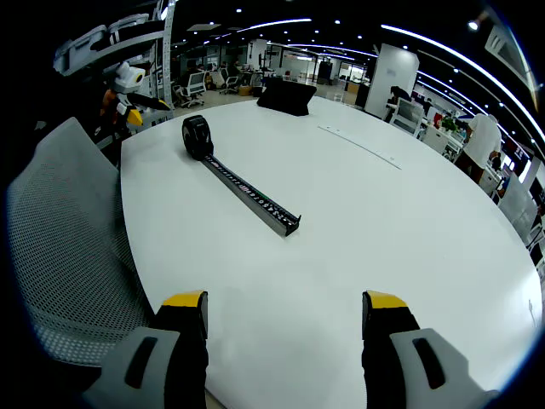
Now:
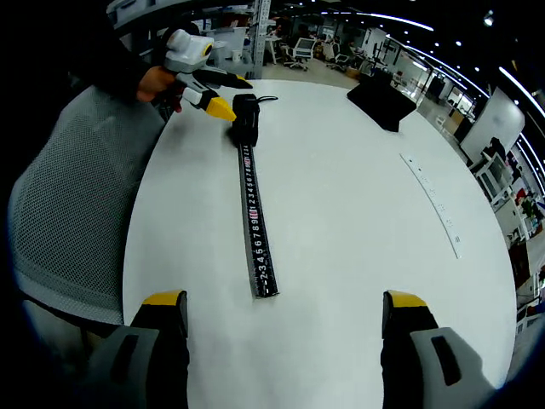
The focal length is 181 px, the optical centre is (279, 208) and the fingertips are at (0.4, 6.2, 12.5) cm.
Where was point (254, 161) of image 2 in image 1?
[220, 162]
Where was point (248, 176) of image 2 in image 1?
[225, 173]
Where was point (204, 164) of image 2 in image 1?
[178, 177]
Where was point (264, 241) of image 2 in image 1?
[275, 206]
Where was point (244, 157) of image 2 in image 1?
[210, 162]
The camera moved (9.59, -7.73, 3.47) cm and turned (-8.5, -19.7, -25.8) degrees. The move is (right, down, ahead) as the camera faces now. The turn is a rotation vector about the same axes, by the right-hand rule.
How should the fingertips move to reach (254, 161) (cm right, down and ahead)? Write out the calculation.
Match in image 1: (220, 162)
Lens distortion: small
Corrected for the turn = (220, 162) rotated by (8.5, 19.7, 25.8) degrees = (313, 127)
Shift in x = 313 - 254 = 59 px
Pixels from centre = 313 - 279 = 34 px
Depth = (focal length * move right - pixels from centre * move ahead) / shift = (181 * 9.59 - 34 * 3.47) / 59 = (1735.79 - 117.98) / 59 = 1617.81 / 59 = 27.4 cm
Right of the camera: about -3.9 cm
Down from the camera: about -7.4 cm
From the fingertips = (right, down, depth) - fingertips = (-3.9, -7.4, 27.4) - (0.4, 6.2, 12.5) = (-4.3, -13.6, 14.9) cm
Between the fingers? no
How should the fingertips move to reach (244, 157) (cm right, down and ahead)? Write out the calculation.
Match in image 1: (210, 162)
Lens distortion: small
Corrected for the turn = (210, 162) rotated by (8.5, 19.7, 25.8) degrees = (304, 123)
Shift in x = 304 - 244 = 60 px
Pixels from centre = 304 - 279 = 25 px
Depth = (focal length * move right - pixels from centre * move ahead) / shift = (181 * 9.59 - 25 * 3.47) / 60 = (1735.79 - 86.75) / 60 = 1649.04 / 60 = 27.5 cm
Right of the camera: about -5.4 cm
Down from the camera: about -8.2 cm
From the fingertips = (right, down, depth) - fingertips = (-5.4, -8.2, 27.5) - (0.4, 6.2, 12.5) = (-5.8, -14.4, 15.0) cm
Between the fingers? no
